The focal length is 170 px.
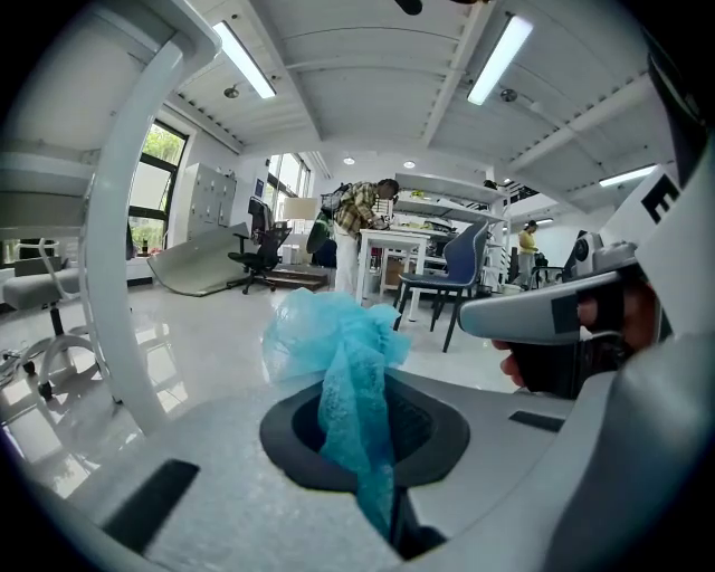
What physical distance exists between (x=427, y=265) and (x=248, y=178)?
4467 millimetres

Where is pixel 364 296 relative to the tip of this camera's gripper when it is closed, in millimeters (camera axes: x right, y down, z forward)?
(93, 150, 2127)

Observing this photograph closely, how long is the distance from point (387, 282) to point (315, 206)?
3322mm

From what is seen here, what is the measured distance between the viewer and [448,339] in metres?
0.95

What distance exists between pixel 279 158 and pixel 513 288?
7122 mm

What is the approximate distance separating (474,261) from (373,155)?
8012 millimetres

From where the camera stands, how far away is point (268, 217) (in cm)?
376.2

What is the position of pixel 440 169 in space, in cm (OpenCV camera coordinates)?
(353.9, -476.2, 596.0)

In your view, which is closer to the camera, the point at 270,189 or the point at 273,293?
the point at 273,293

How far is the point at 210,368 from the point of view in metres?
0.55

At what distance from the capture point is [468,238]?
0.88m

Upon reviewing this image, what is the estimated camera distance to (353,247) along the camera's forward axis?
5.344 ft

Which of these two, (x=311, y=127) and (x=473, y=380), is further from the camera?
(x=311, y=127)

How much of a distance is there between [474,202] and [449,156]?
0.98m

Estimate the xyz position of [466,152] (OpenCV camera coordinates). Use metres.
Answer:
(2.074, -2.453, 2.406)

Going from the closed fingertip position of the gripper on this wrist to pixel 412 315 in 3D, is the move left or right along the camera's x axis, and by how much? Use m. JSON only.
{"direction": "right", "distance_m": 0.492}

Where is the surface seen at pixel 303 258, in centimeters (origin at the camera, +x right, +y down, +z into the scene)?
(-146.3, -62.1, 445.1)

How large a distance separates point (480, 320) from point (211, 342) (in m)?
1.14

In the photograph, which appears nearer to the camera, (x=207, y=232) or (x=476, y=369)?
(x=476, y=369)

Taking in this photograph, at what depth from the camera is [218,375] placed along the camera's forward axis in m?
0.52

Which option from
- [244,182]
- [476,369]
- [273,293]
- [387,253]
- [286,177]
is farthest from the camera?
[286,177]

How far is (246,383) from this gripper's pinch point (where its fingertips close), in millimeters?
695

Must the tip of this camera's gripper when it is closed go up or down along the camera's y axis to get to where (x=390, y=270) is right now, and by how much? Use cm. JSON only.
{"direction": "up", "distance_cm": 20.5}

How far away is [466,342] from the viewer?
1.06 m

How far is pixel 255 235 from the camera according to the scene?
3404 mm

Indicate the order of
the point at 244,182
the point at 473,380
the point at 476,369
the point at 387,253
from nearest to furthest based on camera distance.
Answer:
1. the point at 473,380
2. the point at 476,369
3. the point at 387,253
4. the point at 244,182

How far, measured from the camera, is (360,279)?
1.46 meters
